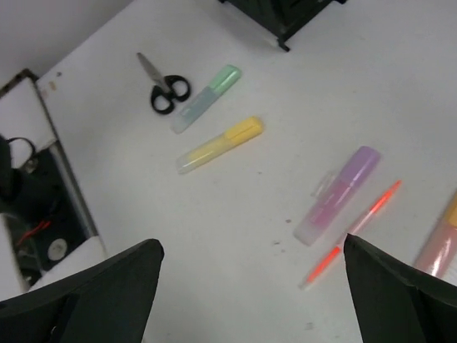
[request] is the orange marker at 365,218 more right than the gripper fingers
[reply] yes
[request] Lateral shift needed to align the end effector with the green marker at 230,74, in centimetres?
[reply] left 3.8 centimetres
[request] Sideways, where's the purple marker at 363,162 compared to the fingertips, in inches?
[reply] right 4.3 inches
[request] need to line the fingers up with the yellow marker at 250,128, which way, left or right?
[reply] left
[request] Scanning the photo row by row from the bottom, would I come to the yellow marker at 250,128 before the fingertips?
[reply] no
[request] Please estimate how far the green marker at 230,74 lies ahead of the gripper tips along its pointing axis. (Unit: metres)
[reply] 0.335 metres
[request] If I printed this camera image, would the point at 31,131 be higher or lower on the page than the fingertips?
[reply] higher
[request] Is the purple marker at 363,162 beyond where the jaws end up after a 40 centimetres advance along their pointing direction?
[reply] no
